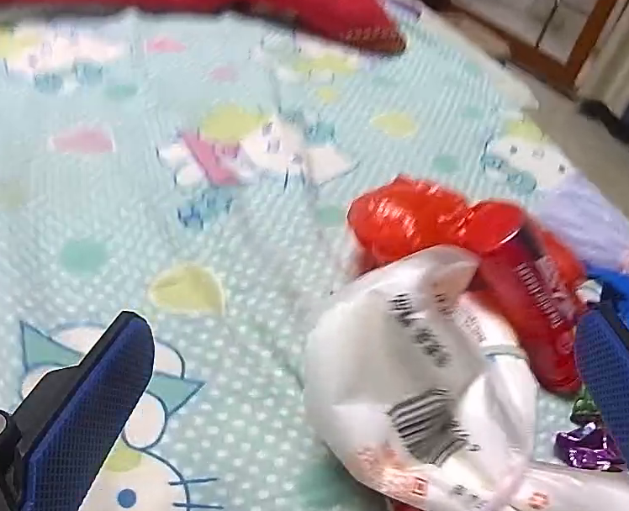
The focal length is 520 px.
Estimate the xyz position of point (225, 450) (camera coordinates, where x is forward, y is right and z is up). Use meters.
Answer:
(0.181, -0.033, -0.073)

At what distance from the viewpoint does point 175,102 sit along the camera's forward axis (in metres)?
0.315

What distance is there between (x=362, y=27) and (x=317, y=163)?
19.1 cm

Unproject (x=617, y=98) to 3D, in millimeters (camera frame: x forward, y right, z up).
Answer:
(1763, 1223, 602)

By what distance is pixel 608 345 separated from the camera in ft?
0.304

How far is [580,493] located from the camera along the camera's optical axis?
5.12 inches

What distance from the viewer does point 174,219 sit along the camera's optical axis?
0.249 meters

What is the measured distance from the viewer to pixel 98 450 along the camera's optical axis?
0.087m

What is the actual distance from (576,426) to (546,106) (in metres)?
1.974

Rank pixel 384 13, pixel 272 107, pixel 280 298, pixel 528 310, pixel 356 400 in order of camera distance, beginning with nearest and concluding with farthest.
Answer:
pixel 356 400, pixel 528 310, pixel 280 298, pixel 272 107, pixel 384 13

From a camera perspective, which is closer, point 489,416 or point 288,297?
point 489,416

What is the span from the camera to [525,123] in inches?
16.24

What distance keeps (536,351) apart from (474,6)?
2.520 meters

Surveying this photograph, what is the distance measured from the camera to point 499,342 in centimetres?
19.8

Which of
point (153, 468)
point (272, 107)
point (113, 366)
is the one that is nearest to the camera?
point (113, 366)

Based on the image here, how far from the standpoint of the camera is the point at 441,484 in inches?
5.36

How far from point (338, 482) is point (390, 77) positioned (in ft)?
1.120

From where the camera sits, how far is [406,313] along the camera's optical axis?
131 mm

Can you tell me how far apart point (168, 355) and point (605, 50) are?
84.11 inches

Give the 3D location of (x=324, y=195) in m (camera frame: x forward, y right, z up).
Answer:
(0.292, 0.005, 0.034)

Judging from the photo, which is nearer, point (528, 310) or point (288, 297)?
point (528, 310)

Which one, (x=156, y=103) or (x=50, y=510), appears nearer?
(x=50, y=510)

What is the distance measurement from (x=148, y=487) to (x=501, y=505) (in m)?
0.115
